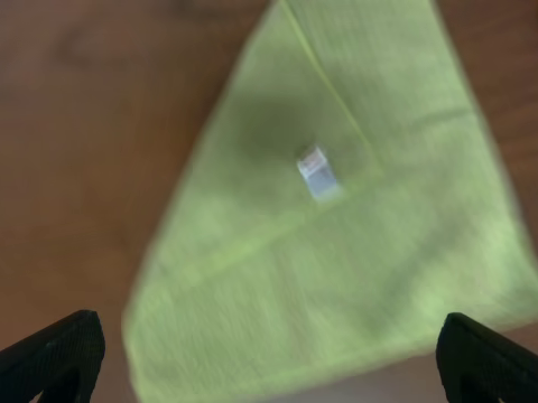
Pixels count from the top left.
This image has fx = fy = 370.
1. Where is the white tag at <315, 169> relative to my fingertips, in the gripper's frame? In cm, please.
right: 3.7 / down: 2.9 / forward: 19.3
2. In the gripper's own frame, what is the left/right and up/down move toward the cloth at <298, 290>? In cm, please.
right: 2.3 / down: 10.2
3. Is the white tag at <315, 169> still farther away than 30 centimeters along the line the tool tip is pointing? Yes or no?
no
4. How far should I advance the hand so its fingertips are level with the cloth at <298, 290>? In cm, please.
13.9
